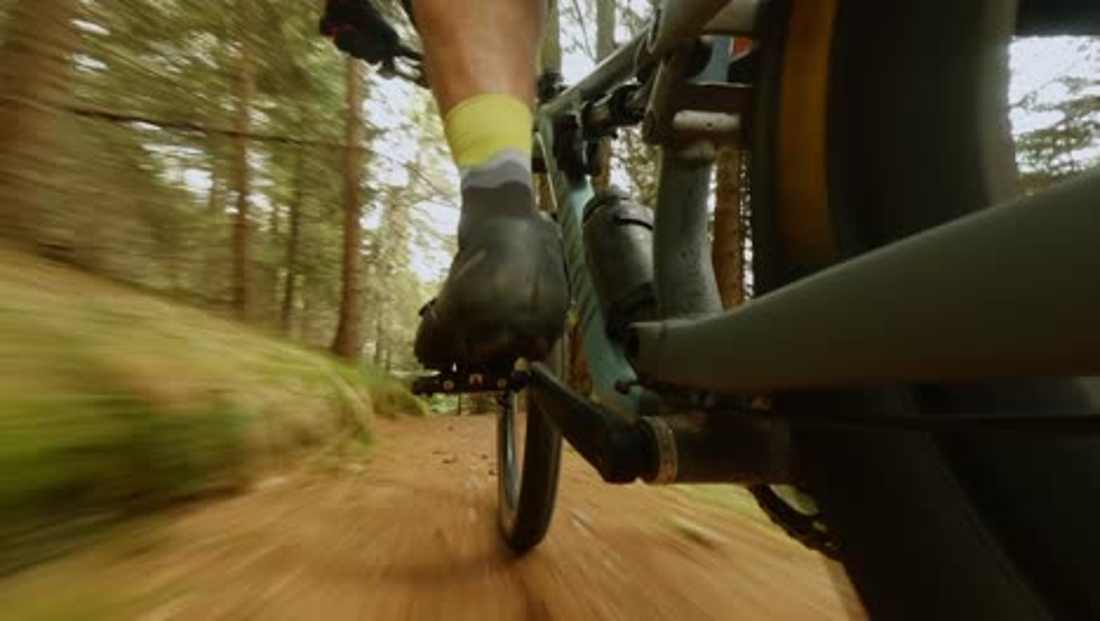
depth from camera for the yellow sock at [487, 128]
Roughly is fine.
87 centimetres
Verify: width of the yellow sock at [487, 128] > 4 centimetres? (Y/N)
Y
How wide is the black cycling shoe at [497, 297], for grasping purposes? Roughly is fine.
12 centimetres
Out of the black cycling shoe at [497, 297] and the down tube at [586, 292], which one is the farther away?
the down tube
